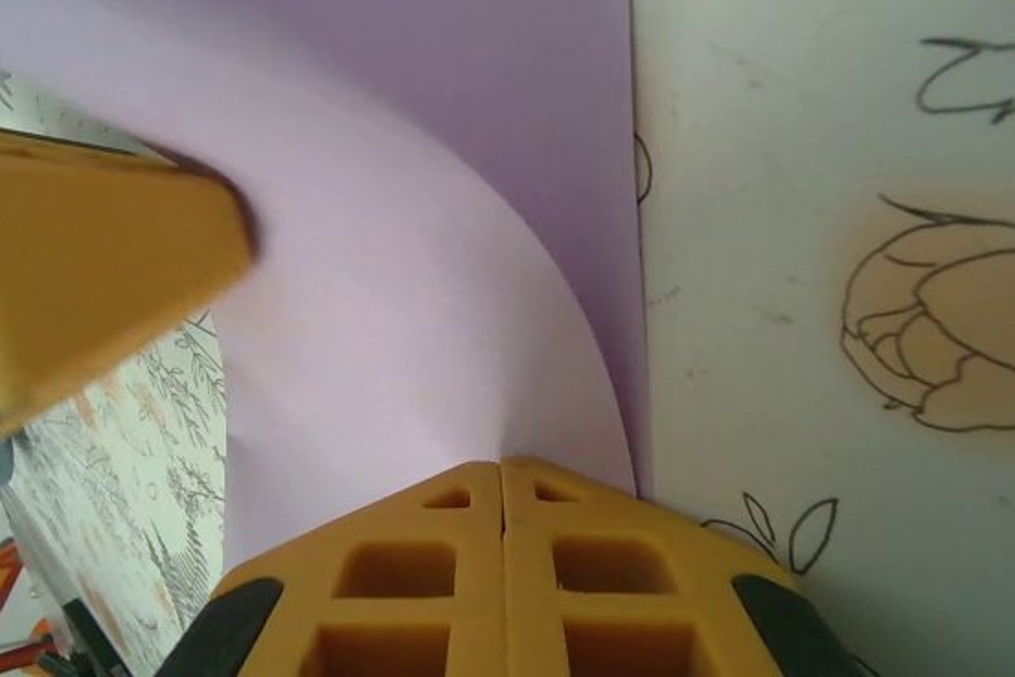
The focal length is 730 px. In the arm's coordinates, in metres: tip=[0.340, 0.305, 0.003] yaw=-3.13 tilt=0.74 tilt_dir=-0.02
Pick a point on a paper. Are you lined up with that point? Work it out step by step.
Paper: at (405, 337)
Where the gripper would land if lowered straight down: (508, 498)
Error right in the image ~ -0.017 m
Error up in the image ~ 0.017 m
Image right, in the arm's axes = (cos(yaw), sin(yaw)) = (cos(-3.13), sin(-3.13)) = (-1.000, -0.012)
Image up, in the arm's axes = (-sin(yaw), cos(yaw)) = (0.012, -1.000)
Move = error right * image right + error up * image up = -0.017 * (-1.000, -0.012) + 0.017 * (0.012, -1.000) = (0.017, -0.017) m
Goal = tip + move = (0.340, 0.305) + (0.017, -0.017) = (0.357, 0.288) m
Distance to move = sqrt(0.017**2 + (-0.017)**2) = 0.024 m
Lined up (within 0.02 m)? 0.024 >= 0.02, so no
